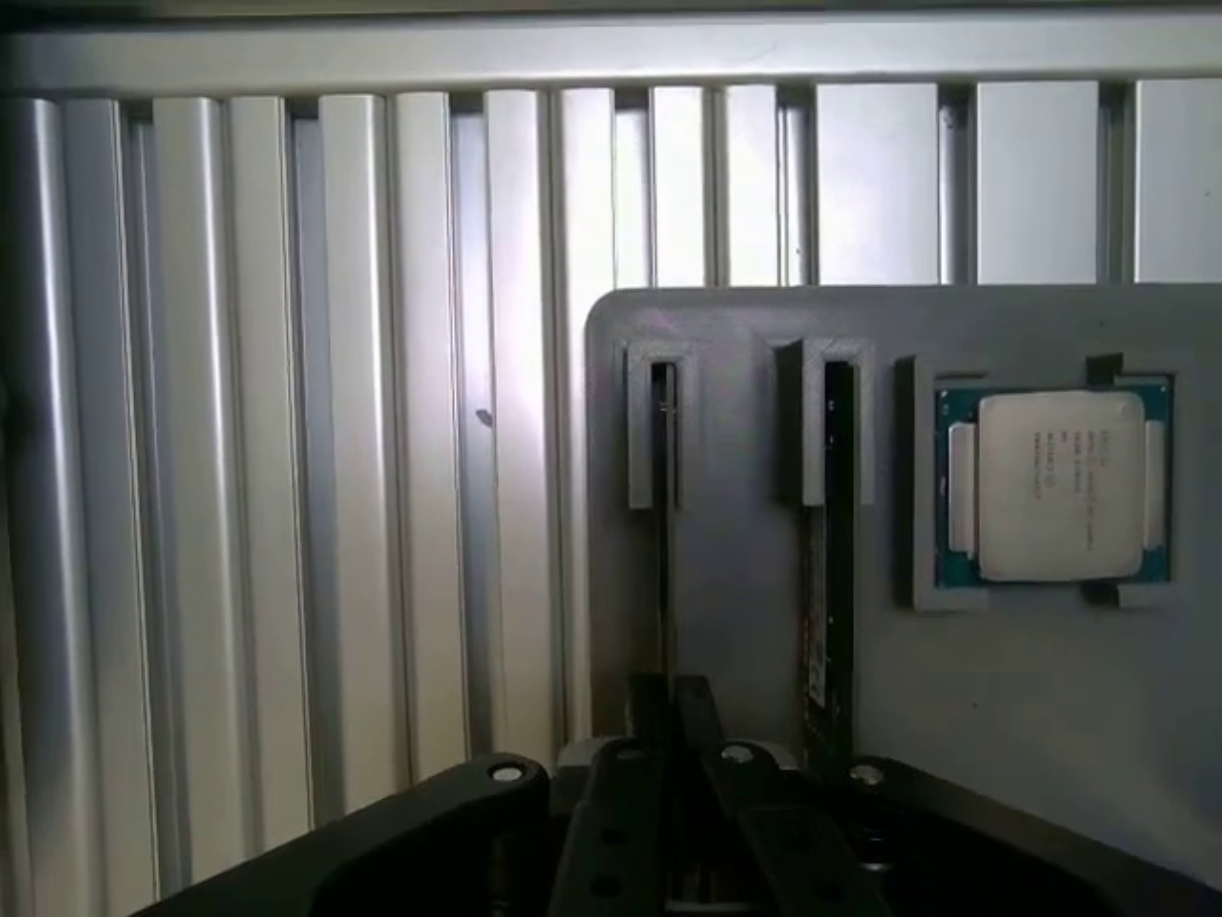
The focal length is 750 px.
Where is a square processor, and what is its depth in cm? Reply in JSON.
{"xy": [1053, 478], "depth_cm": 16.3}
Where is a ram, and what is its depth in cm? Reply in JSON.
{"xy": [827, 595], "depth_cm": 16.0}
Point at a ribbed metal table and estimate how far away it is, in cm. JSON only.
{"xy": [289, 478], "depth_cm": 18.8}
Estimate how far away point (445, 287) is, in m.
0.186
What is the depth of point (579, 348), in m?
0.185
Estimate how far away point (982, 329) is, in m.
0.175
